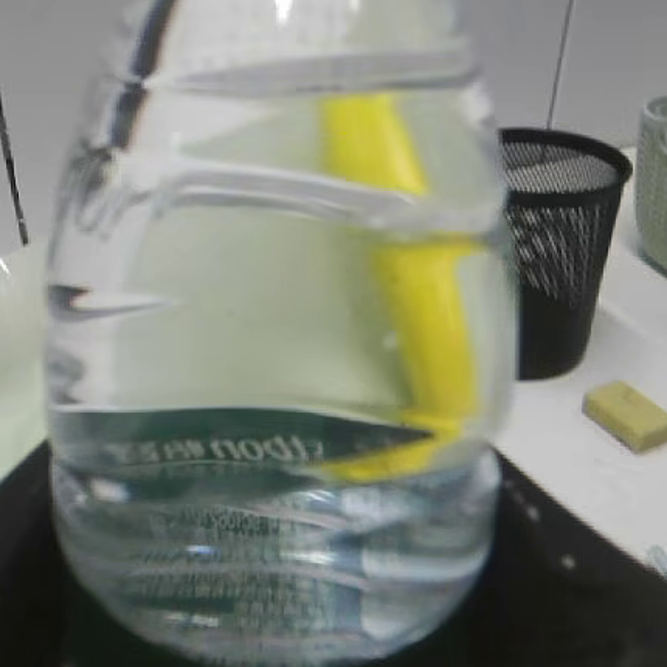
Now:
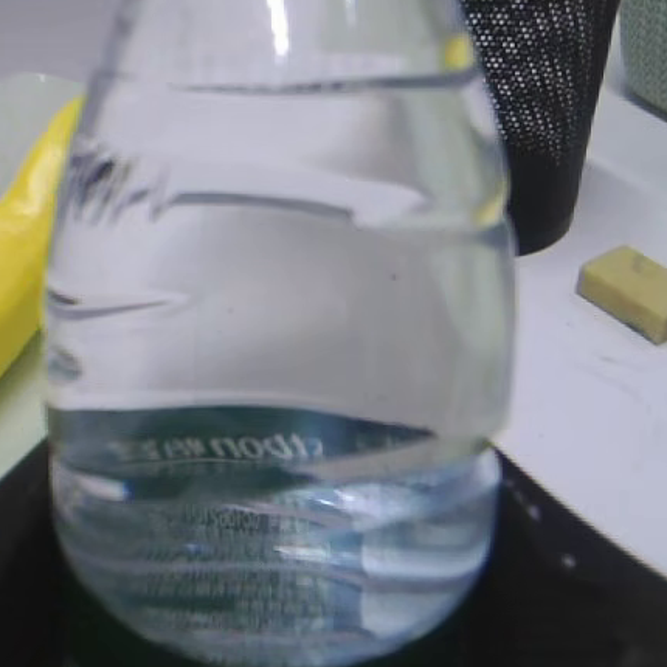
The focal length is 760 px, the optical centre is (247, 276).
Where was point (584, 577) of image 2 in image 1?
on the gripper
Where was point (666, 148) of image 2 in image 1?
[665, 302]
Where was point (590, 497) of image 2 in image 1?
hidden
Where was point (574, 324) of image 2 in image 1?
[578, 435]
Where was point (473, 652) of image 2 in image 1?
on the gripper
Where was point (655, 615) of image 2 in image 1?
on the gripper
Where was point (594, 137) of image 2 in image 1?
[609, 289]
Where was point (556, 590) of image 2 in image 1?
on the gripper
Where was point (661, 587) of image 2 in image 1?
on the gripper
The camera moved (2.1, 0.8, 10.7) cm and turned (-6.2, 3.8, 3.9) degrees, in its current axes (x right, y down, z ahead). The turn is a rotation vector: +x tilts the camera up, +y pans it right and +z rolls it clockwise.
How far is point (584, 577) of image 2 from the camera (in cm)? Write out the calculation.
Same point in image 1: it moves with the camera, so can't triangulate
Depth by eye ≈ 7.8 cm
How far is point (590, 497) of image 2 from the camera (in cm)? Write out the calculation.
Same point in image 1: hidden, so can't triangulate
Depth by eye ≈ 19.0 cm
